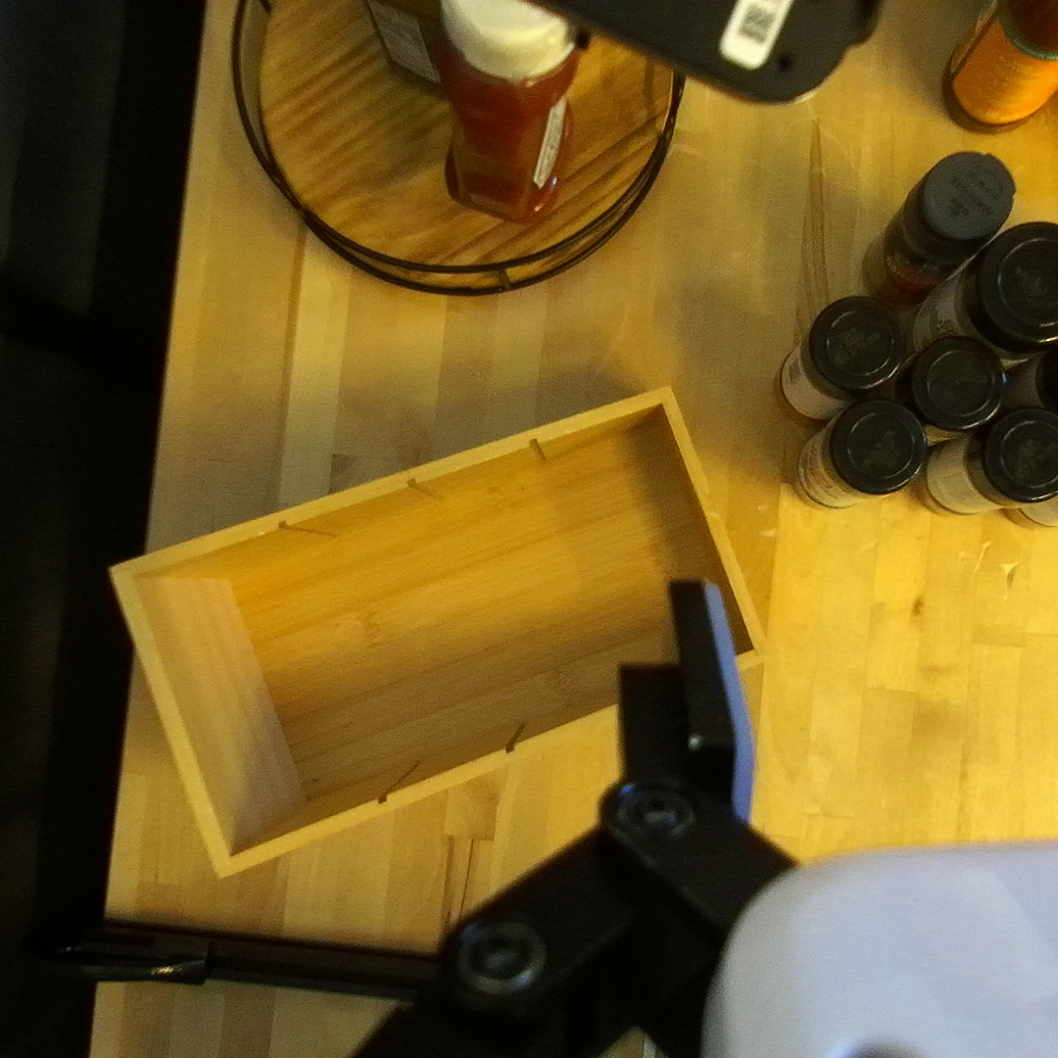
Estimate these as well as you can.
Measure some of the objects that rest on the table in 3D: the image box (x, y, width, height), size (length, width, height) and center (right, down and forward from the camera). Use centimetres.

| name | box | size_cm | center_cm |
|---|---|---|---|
| spice jar | [794, 399, 134, 109] | [4.3, 4.1, 11.6] | [15.9, -3.3, 51.2] |

